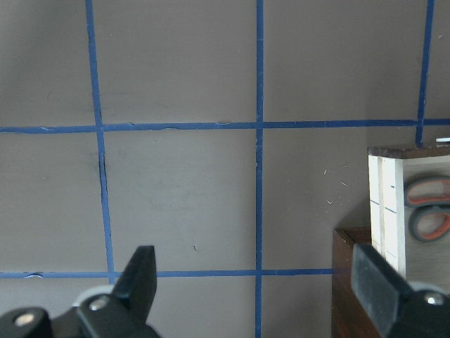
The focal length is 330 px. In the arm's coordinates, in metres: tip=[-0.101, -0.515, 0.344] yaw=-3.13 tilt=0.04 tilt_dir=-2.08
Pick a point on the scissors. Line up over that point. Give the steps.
Scissors: pixel (427, 195)
Spot straight below the gripper: (238, 155)
Error right in the image ≈ 0.217 m
Error up in the image ≈ -0.035 m
Image right, in the arm's axes = (cos(yaw), sin(yaw)) = (cos(-3.13), sin(-3.13)) = (-1.000, -0.012)
Image up, in the arm's axes = (-sin(yaw), cos(yaw)) = (0.012, -1.000)
Move = error right × image right + error up × image up = 0.217 × (-1.000, -0.012) + (-0.035) × (0.012, -1.000) = (-0.217, 0.032) m
Goal = tip + move = (-0.101, -0.515) + (-0.217, 0.032) = (-0.318, -0.483) m
Distance to move = √((-0.217)² + 0.032²) = 0.219 m
Lined up before the move (within 0.02 m)? 0.219 ≥ 0.02, so no
